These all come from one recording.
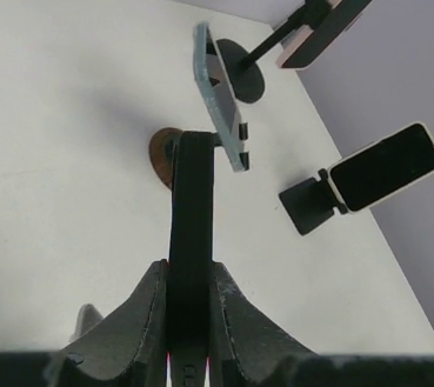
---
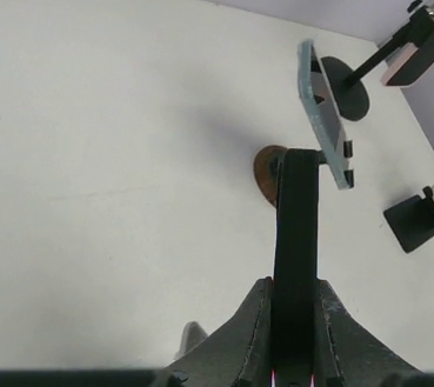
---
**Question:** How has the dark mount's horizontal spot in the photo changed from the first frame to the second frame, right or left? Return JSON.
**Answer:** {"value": "right"}

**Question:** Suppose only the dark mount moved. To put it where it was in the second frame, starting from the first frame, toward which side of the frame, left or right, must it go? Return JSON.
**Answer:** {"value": "right"}

